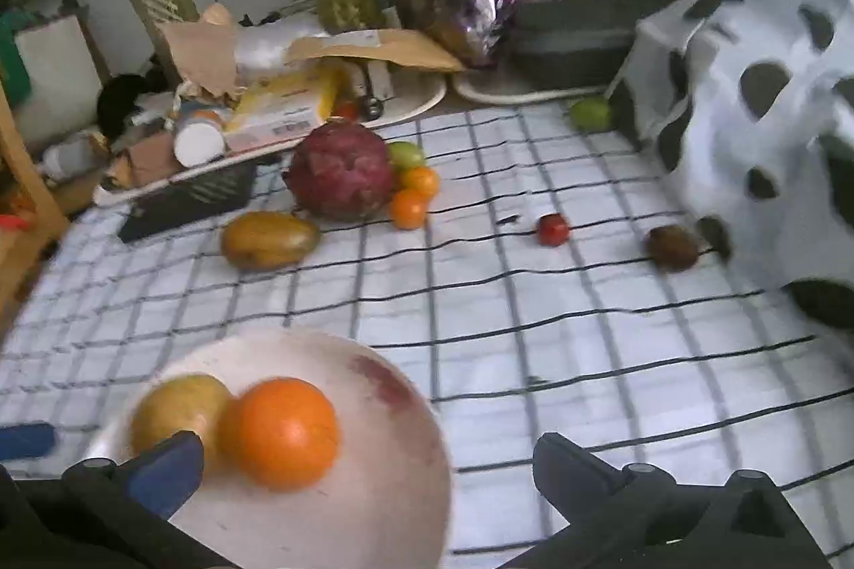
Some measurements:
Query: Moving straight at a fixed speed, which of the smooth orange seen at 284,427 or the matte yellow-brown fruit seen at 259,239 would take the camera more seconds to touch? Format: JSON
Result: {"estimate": "the matte yellow-brown fruit"}
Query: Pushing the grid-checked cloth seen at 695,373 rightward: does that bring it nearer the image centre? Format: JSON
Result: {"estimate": "no"}
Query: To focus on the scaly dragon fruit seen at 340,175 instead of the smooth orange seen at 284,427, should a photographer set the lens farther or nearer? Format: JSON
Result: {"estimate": "farther"}
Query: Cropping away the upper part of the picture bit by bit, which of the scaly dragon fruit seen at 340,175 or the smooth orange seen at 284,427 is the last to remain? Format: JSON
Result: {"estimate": "the smooth orange"}
